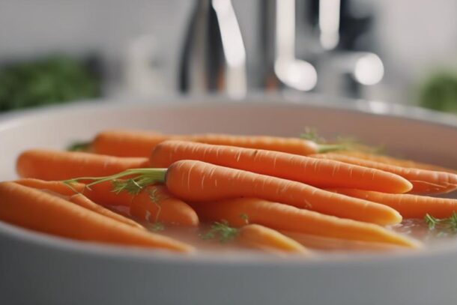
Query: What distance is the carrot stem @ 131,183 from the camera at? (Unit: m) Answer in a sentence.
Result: The carrot stem @ 131,183 has a depth from the camera of 0.774 m.
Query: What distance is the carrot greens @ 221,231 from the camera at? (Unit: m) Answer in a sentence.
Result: The carrot greens @ 221,231 has a depth from the camera of 0.729 m.
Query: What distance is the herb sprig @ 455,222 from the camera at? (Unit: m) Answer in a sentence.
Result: The herb sprig @ 455,222 has a depth from the camera of 0.759 m.
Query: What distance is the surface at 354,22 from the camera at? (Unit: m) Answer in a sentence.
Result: The surface at 354,22 has a depth from the camera of 1.995 m.
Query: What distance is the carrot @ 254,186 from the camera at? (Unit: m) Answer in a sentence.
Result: The carrot @ 254,186 has a depth from the camera of 0.771 m.
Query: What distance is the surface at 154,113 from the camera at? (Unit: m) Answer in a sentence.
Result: The surface at 154,113 has a depth from the camera of 1.011 m.
